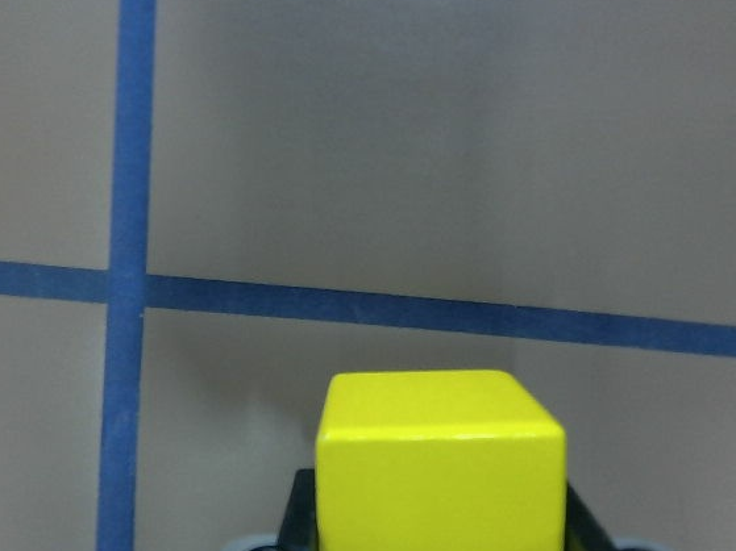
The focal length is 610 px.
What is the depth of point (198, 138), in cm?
18.4
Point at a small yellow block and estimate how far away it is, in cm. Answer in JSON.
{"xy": [441, 464], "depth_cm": 12.5}
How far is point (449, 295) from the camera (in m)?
0.192
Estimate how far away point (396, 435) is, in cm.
12.5
